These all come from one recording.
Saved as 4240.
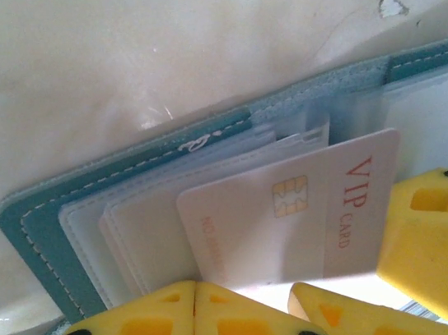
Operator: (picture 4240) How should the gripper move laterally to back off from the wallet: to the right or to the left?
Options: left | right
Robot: right
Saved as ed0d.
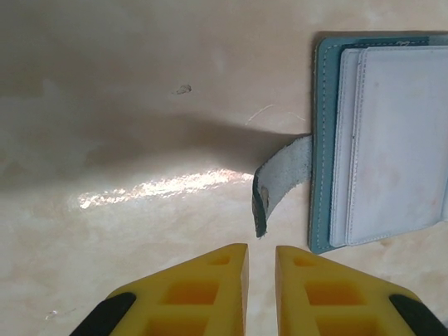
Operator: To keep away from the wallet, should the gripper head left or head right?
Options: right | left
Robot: left
